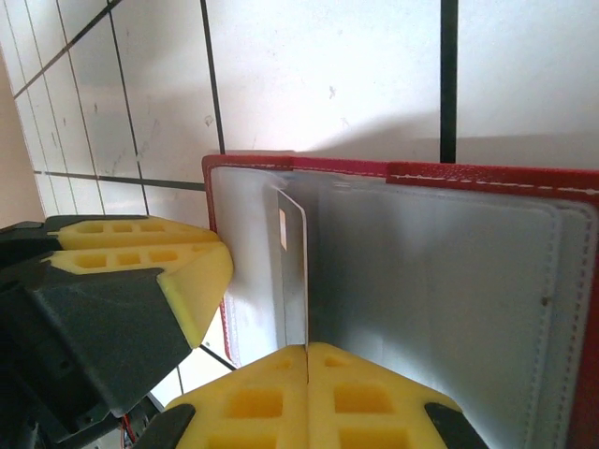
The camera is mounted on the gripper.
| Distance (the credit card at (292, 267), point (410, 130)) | 0.059 metres |
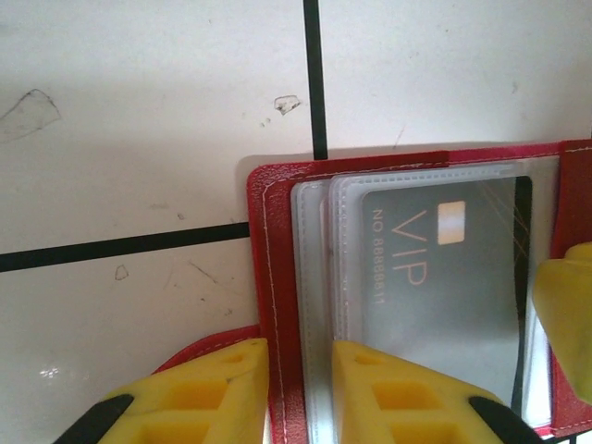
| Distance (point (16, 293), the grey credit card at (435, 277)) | 0.102 metres |
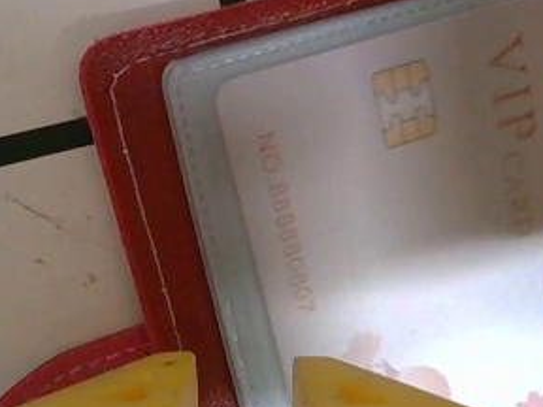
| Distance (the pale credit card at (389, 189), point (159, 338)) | 0.039 metres |
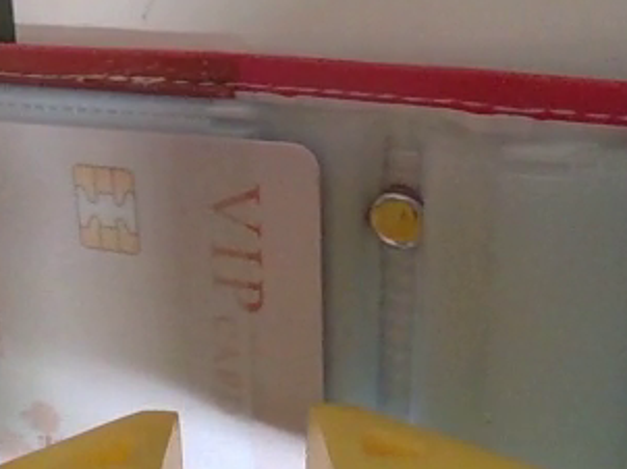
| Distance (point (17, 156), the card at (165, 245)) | 0.023 metres |
